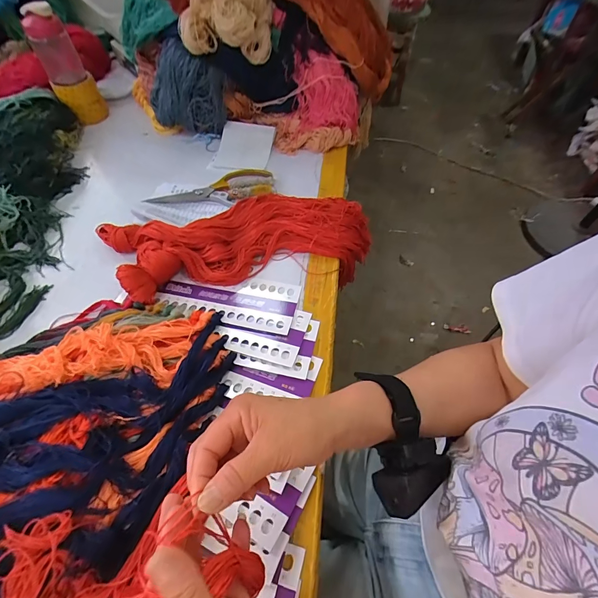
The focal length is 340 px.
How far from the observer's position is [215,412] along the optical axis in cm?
37.4

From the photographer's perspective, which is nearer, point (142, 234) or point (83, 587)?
point (83, 587)

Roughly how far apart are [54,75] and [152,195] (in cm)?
36.4

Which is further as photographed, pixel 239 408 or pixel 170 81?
pixel 170 81

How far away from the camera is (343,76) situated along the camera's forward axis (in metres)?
0.699

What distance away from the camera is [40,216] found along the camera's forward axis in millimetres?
549

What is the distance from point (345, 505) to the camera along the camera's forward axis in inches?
18.90

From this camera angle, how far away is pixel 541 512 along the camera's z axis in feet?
0.583

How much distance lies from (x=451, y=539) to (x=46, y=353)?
1.342 feet

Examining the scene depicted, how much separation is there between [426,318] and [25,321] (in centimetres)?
117.9

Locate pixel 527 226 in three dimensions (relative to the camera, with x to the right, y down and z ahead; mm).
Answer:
(1053, -334, 1569)

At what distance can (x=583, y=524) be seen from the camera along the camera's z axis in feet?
0.527

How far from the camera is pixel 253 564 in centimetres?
22.2

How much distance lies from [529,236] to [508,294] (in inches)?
59.46

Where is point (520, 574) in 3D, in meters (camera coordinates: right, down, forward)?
(0.119, 0.148, 0.182)

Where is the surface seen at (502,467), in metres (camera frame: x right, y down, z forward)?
(0.125, 0.104, 0.209)

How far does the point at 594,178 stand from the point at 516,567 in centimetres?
217.9

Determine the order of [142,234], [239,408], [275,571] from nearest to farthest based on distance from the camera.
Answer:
1. [239,408]
2. [275,571]
3. [142,234]

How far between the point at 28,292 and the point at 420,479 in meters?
0.536

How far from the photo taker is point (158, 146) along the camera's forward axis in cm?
70.3

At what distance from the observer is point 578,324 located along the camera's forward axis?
0.234 meters

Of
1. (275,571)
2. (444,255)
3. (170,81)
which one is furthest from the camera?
(444,255)

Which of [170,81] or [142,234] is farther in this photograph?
[170,81]
